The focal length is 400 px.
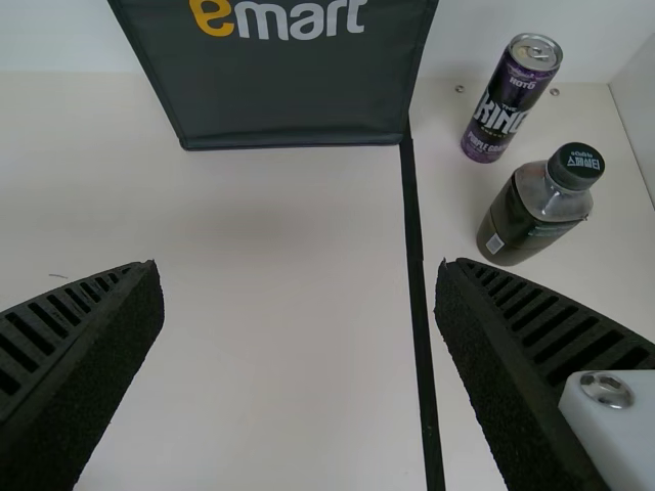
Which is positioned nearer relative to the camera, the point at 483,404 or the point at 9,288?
the point at 483,404

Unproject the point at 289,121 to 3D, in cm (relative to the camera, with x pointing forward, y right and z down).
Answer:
(48.7, -4.7, -15.0)

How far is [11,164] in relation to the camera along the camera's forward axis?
516 mm

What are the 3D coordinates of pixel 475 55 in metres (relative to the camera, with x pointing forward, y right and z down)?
(0.557, 0.205, -0.264)

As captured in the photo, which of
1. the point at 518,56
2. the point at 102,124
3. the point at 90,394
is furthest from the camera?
the point at 102,124

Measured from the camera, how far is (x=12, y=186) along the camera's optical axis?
50.1 cm

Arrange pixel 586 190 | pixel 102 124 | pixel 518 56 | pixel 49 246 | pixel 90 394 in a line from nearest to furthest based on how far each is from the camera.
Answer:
pixel 90 394 → pixel 586 190 → pixel 518 56 → pixel 49 246 → pixel 102 124

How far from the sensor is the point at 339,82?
42.7cm

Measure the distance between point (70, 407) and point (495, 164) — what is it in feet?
1.79

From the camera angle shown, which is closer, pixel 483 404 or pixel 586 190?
pixel 483 404

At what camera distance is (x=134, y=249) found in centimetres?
46.8

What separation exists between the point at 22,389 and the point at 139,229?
45.0 centimetres

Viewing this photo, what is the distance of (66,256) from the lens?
1.519 feet

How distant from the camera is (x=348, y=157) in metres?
0.53

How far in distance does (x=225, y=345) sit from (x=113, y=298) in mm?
348

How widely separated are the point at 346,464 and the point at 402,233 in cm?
25.5

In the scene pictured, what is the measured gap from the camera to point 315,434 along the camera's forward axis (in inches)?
15.29

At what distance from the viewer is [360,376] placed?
41.2 cm

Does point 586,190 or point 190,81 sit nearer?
point 586,190

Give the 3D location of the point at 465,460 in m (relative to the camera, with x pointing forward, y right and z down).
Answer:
(0.381, 0.131, 0.207)

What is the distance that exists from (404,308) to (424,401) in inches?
3.83

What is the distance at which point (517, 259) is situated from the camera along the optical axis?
0.45 meters

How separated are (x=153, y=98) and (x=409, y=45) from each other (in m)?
0.37
